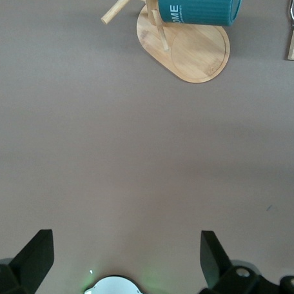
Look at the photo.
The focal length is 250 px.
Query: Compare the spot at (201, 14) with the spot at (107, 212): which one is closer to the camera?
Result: spot at (201, 14)
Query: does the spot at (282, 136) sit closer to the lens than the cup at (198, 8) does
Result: Nope.
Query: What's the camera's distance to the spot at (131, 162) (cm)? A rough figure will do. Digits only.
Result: 63
